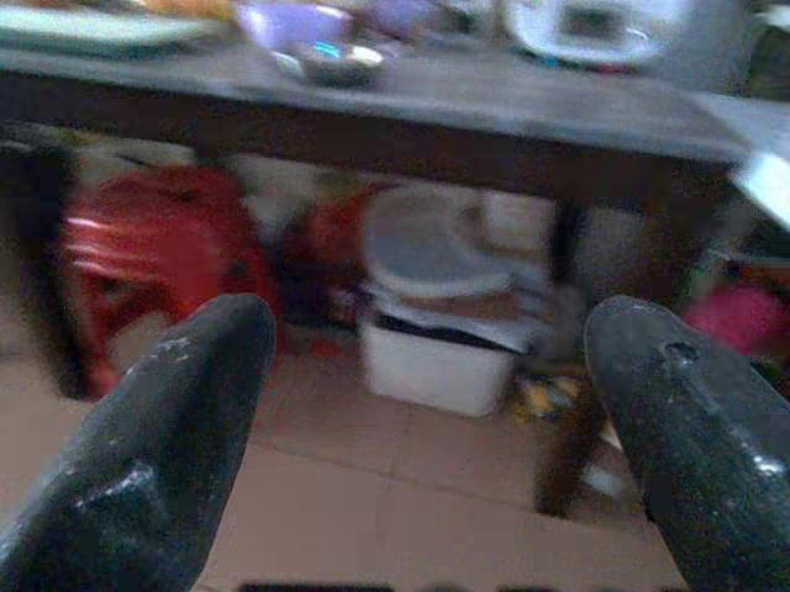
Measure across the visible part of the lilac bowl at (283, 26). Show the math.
True size ≈ 15.2 cm
Opposite edges: (240, 24), (349, 31)
Size in the image = √((349 − 240)² + (31 − 24)²) = 109 px
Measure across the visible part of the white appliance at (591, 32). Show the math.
True size ≈ 27.8 cm
Opposite edges: (510, 32), (683, 32)
Size in the image = 683 − 510 = 173 px
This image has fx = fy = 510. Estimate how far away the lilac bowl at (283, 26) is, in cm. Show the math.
Distance = focal length × true size ÷ size in the image = 510 × 15.2 ÷ 109 = 71.1 cm
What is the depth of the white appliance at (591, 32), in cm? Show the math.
Distance = focal length × true size ÷ size in the image = 510 × 27.8 ÷ 173 = 82.0 cm
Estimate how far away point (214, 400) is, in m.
0.072
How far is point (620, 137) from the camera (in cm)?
53.4
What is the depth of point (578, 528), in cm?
91.2
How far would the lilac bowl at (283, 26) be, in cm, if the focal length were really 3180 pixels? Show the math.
Distance = focal length × true size ÷ size in the image = 3180 × 15.2 ÷ 109 = 443.4 cm
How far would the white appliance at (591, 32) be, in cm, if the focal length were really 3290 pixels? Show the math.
Distance = focal length × true size ÷ size in the image = 3290 × 27.8 ÷ 173 = 528.7 cm
